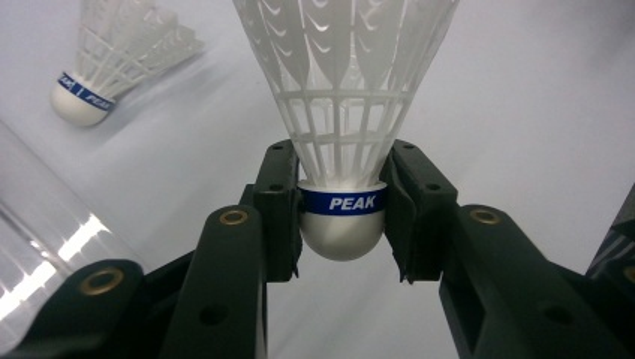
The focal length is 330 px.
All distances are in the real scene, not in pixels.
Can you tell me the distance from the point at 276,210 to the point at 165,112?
0.146m

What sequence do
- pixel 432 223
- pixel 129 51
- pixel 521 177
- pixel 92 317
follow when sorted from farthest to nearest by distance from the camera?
pixel 521 177 → pixel 129 51 → pixel 432 223 → pixel 92 317

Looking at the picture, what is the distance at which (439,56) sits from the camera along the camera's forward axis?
225 millimetres

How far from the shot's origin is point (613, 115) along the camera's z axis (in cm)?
23.2

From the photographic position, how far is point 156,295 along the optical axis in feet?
0.215

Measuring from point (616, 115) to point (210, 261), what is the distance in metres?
0.297

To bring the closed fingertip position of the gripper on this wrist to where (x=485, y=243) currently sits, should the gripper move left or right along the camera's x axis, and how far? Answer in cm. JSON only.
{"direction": "right", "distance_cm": 2.4}

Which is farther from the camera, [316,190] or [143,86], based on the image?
[143,86]

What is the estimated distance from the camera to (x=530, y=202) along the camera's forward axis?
0.676ft

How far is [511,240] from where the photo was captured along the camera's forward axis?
0.217ft

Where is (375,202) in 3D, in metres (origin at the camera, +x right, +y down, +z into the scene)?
(0.015, 0.006, 0.083)

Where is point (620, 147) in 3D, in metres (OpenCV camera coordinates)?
(0.212, -0.023, 0.226)

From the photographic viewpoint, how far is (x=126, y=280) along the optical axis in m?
0.057

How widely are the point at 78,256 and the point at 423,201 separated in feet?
0.573

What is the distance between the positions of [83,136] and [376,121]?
0.180m

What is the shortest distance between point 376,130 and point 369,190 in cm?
1.6

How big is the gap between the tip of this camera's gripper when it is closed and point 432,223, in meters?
0.040

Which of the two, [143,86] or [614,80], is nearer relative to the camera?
[143,86]

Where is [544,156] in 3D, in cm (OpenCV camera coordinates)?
(15.2, -1.6, 21.6)

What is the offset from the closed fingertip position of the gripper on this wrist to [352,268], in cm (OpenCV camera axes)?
(1.0, 4.8, 7.0)

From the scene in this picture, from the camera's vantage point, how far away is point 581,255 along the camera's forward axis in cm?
20.1

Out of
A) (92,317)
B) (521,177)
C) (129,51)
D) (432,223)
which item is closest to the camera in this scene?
(92,317)

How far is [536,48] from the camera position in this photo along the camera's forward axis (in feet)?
0.782

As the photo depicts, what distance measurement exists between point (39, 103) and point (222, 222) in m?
0.181

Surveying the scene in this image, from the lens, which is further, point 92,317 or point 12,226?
point 12,226

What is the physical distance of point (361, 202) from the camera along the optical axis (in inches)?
3.15

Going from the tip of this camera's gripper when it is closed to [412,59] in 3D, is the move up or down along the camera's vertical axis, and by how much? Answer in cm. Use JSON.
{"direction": "up", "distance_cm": 2.6}
